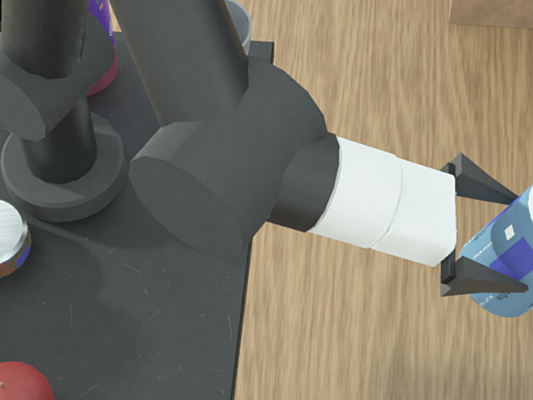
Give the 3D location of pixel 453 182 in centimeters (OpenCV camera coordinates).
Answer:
(14.3, -1.4, 104.3)

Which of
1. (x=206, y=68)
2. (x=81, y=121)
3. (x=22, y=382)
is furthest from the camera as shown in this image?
(x=81, y=121)

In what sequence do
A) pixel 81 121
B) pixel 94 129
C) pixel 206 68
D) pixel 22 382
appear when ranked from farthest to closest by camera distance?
pixel 94 129
pixel 81 121
pixel 22 382
pixel 206 68

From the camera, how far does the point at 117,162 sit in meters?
1.459

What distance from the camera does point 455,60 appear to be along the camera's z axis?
7.923 ft

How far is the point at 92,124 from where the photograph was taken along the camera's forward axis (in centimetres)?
142.9

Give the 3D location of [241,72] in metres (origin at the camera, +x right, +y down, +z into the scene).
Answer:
(-0.017, -0.089, 0.960)

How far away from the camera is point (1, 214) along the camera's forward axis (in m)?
1.423

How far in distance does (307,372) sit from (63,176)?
76.3 cm

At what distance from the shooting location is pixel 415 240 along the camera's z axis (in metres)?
1.006

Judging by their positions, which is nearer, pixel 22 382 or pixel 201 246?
pixel 201 246

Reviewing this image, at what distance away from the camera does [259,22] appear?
8.099ft

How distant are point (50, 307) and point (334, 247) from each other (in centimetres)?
87.0

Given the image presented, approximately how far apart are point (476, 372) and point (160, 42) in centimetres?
125.9

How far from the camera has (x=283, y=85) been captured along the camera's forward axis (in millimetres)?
965

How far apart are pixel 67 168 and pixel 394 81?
1.073 m

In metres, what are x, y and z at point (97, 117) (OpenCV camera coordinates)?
(-0.185, -0.090, 1.491)

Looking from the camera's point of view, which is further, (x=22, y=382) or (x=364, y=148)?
(x=22, y=382)

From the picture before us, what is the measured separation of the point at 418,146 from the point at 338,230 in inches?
52.68

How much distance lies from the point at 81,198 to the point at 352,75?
104.8 cm

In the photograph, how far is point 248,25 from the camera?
1.478 m

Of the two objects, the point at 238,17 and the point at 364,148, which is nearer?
the point at 364,148

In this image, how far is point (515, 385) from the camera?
6.784ft
